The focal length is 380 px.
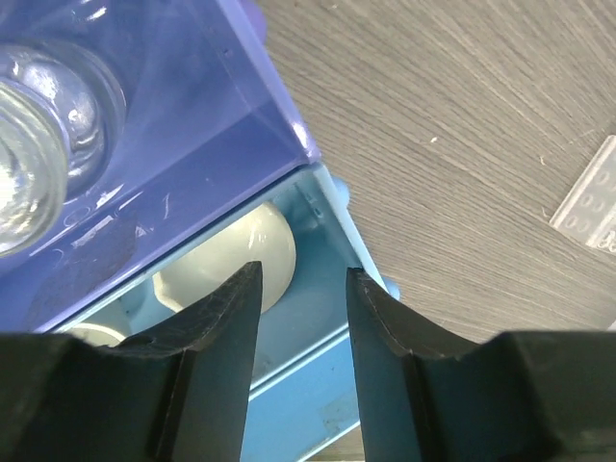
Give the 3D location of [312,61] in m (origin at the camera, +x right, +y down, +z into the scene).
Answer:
(0.001, -0.079, 0.175)

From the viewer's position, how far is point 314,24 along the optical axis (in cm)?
16.7

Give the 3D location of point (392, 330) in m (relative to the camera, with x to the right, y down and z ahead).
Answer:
(0.018, 0.022, 0.083)

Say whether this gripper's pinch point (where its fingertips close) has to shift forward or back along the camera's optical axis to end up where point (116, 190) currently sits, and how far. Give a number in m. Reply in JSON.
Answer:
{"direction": "forward", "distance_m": 0.023}

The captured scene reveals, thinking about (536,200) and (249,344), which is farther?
(536,200)

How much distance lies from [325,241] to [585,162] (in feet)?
0.728

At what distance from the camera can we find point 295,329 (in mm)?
166

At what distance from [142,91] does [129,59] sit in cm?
1.3

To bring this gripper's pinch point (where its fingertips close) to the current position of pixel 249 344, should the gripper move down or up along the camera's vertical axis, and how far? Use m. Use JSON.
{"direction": "down", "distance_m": 0.019}

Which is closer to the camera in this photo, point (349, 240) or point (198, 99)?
point (349, 240)

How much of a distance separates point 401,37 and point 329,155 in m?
0.067

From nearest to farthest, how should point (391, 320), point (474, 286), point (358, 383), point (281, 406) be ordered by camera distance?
point (391, 320) < point (358, 383) < point (281, 406) < point (474, 286)

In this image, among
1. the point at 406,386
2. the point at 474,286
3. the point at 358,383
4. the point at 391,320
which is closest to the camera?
the point at 406,386

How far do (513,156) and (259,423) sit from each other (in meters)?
0.230

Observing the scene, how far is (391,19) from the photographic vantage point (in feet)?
0.582

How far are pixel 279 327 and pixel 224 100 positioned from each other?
0.105 m

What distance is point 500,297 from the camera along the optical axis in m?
0.321

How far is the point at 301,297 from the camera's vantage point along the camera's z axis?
0.176m

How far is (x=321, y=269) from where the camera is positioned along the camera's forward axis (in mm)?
180

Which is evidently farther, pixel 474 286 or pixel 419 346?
pixel 474 286

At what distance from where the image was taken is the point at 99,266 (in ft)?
0.407

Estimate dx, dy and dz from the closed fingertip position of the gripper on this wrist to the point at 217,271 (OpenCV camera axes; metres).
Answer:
(-0.037, 0.000, 0.015)

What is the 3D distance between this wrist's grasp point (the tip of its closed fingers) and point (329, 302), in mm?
25

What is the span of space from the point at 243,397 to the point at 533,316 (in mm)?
338

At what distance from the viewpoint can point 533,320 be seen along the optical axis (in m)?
0.359

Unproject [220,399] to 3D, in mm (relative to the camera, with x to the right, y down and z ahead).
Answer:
(-20, 38, 84)

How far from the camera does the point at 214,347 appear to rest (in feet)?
0.254
